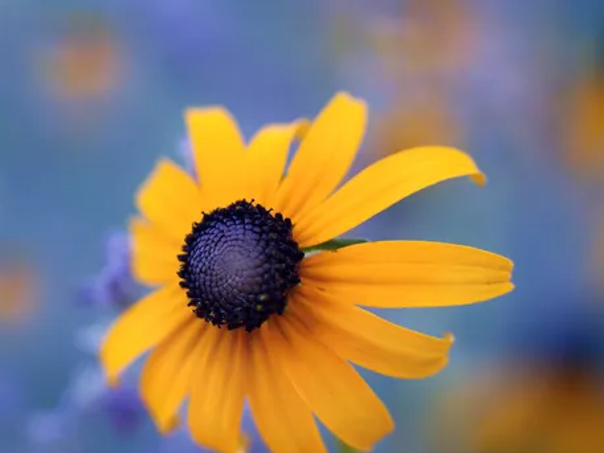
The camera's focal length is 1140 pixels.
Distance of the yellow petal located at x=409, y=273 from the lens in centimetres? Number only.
14.0

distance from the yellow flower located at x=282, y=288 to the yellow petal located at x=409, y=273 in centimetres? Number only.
1.7

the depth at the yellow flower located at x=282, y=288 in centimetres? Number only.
14.6

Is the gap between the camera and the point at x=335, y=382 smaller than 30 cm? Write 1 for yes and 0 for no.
1

